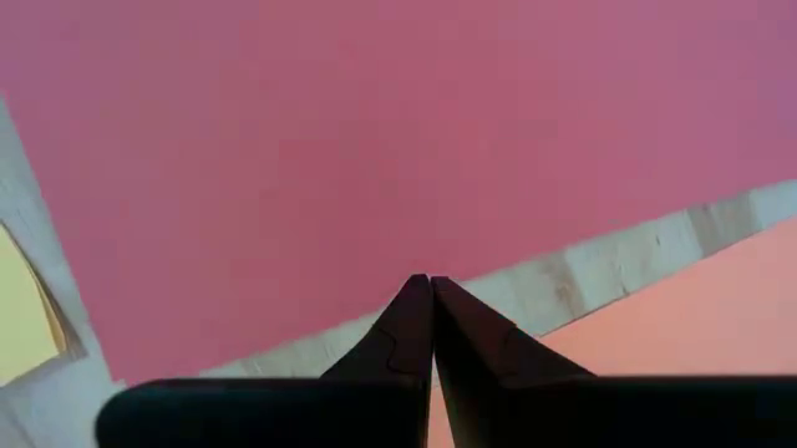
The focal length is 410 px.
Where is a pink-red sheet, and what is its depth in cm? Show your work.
Location: (372, 125)
Endpoints: (42, 191), (737, 191)
Apparent size = 737 - 42 = 695 px
Actual size ≈ 26.4 cm
Distance from the camera = focal length × actual size / apparent size = 410 × 26.4 / 695 = 15.6 cm
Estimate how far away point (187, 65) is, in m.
0.137
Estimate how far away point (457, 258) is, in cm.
15.4
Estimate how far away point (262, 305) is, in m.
0.145
